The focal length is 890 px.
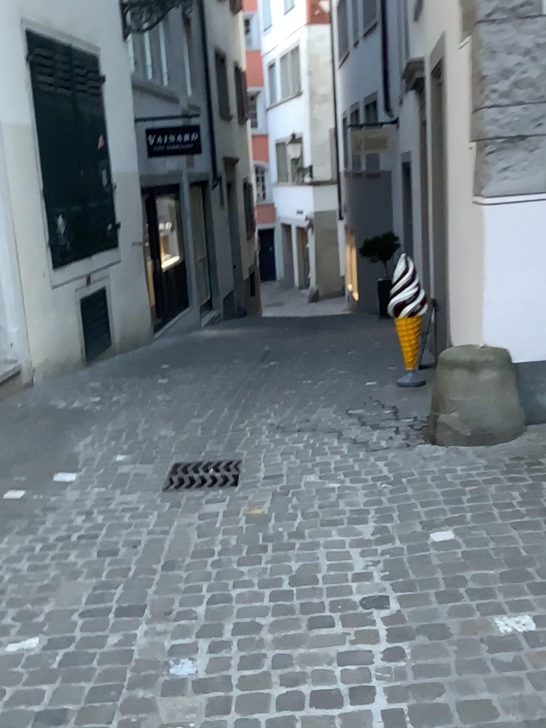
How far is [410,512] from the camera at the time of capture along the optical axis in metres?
3.60

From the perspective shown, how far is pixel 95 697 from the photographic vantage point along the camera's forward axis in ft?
7.92

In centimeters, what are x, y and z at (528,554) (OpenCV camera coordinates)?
(87, 65, 305)

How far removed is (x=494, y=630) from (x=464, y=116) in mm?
2773

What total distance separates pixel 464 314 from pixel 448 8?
1571 mm

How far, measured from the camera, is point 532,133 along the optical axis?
14.5 feet

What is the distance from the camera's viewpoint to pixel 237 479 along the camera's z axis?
4.30m

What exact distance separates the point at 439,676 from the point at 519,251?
8.91 ft

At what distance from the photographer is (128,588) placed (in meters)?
3.13

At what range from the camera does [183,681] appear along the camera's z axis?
8.08 feet

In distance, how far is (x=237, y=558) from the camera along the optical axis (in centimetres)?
332

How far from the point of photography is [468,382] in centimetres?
448

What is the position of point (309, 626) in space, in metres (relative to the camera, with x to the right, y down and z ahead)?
(0.11, 0.80, 2.72)

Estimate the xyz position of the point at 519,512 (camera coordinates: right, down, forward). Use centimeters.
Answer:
(95, 58, 346)

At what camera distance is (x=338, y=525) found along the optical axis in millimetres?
3553
